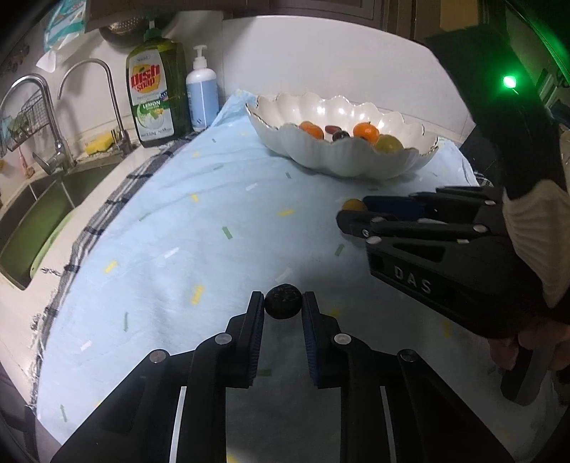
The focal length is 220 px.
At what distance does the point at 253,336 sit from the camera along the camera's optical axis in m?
0.08

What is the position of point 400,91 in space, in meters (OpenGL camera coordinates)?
(0.256, 0.327, -0.341)

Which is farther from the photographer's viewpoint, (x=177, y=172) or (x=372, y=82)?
(x=372, y=82)

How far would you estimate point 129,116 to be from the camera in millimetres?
388

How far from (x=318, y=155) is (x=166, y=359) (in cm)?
21.6

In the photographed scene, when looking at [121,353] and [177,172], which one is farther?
[177,172]

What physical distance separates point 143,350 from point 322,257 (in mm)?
152

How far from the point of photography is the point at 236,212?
20.5 centimetres

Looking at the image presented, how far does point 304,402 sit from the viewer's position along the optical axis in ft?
0.33

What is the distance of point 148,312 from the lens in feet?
0.43

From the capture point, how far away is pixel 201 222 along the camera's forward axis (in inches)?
7.69

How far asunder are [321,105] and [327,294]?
1.235ft

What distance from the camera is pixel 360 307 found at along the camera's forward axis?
0.467 ft

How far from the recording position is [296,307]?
0.381 feet

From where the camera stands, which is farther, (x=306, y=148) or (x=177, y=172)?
(x=177, y=172)

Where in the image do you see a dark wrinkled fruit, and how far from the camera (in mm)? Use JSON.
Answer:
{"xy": [283, 302], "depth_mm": 116}

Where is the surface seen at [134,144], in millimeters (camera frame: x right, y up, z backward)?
(-341, 226, -383)

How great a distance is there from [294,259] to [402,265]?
0.330 ft
